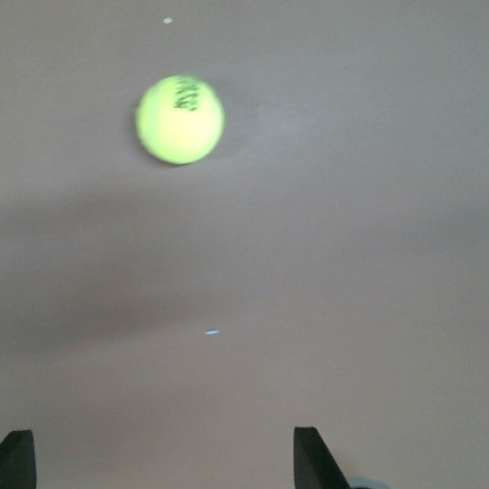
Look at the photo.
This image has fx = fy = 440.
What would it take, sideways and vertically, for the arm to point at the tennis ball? right by 0.3 cm; up by 15.7 cm
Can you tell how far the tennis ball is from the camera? 33.1 cm
